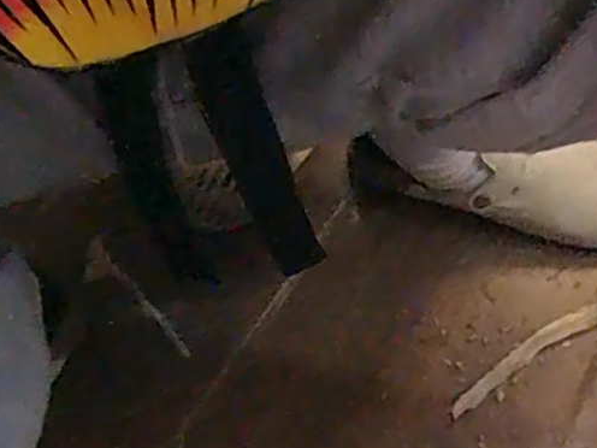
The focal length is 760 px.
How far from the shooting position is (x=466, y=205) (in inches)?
23.03

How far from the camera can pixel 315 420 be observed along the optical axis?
20.73 inches

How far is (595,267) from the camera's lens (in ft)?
1.895

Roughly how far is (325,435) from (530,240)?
22.6cm

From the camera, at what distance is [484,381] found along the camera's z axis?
53.7cm

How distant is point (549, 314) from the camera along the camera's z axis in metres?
0.560

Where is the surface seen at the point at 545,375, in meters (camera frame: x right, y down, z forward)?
(0.178, 0.109, 0.537)

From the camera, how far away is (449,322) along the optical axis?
56.9cm

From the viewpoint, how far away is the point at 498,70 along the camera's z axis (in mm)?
268

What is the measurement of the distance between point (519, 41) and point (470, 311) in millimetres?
342

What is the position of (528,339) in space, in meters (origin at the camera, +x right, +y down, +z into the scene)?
(0.170, 0.085, 0.554)

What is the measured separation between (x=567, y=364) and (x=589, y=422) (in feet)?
0.145

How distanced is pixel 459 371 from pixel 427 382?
0.079 feet

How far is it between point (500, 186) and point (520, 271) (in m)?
0.069

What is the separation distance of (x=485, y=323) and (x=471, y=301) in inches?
0.83

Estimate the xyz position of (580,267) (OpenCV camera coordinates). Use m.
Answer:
(0.217, 0.034, 0.580)

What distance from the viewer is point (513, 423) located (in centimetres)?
51.7

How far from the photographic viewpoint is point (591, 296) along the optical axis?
0.568 metres
